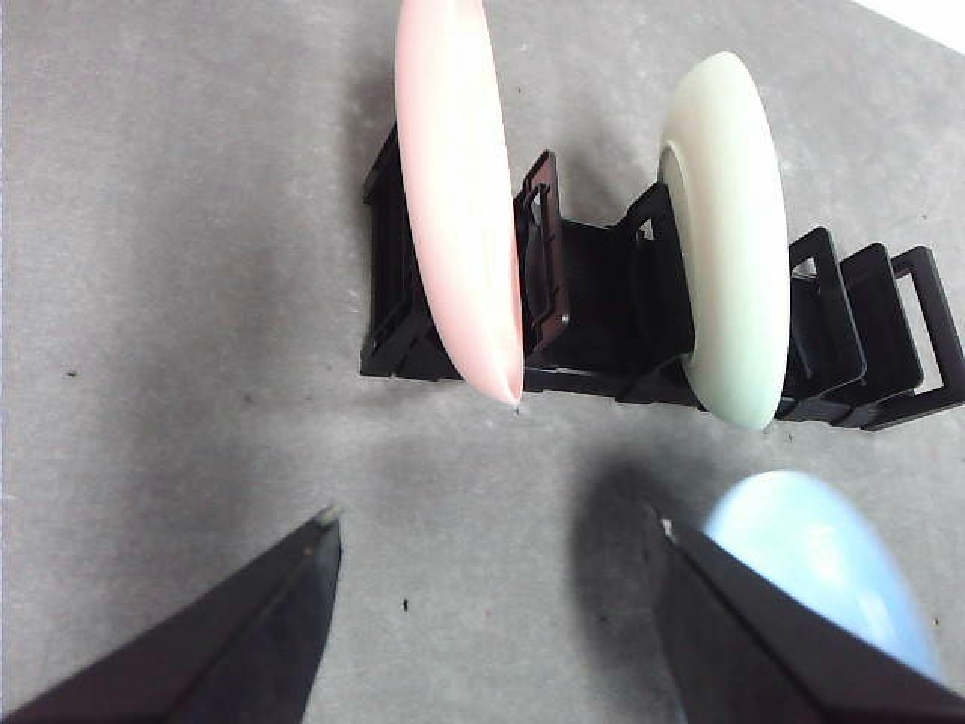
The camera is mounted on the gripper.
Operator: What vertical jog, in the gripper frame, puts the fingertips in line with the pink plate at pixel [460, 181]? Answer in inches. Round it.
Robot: The up/down move of the end effector in its own frame that lines it up with the pink plate at pixel [460, 181] is 2 inches up.
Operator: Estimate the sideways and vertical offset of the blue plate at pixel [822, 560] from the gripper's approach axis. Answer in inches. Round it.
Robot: Move 7 inches to the right and 6 inches down.
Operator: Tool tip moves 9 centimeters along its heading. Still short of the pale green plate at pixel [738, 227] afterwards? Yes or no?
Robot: yes
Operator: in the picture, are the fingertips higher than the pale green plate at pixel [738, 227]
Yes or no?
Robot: No.
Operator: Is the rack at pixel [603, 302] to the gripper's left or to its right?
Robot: I'd say right.
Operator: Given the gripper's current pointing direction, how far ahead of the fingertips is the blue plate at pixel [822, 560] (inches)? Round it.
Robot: Approximately 8 inches.
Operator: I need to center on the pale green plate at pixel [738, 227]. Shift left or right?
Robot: Right.
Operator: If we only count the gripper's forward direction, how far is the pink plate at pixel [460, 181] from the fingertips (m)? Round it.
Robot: Estimated 0.13 meters.
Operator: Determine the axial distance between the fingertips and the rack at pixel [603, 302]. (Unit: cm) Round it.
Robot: The rack at pixel [603, 302]: 32 centimeters.
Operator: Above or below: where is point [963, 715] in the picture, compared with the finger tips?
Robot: In the picture, point [963, 715] is below the finger tips.
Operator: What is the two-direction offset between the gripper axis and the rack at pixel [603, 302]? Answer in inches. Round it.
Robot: The alignment correction needed for the rack at pixel [603, 302] in the gripper frame is 3 inches to the right and 2 inches down.
